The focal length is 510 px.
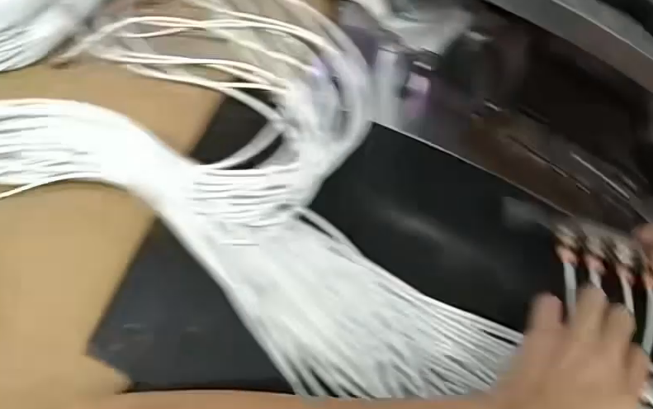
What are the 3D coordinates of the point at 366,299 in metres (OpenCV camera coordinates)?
(0.026, 0.059, 0.323)

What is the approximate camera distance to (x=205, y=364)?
0.355 metres

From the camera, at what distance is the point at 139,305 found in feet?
1.126

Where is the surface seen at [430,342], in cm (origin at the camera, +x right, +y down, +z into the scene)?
(7.0, 8.4, 31.7)

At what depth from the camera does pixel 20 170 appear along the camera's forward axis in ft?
1.185

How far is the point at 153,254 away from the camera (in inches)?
13.98

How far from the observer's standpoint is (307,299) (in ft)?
1.049

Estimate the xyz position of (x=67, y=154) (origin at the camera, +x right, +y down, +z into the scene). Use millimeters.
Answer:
(-196, -45, 357)

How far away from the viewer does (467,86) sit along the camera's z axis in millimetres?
436

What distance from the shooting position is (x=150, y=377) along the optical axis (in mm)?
334

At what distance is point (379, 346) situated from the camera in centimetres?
31.1

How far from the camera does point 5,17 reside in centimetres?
41.7
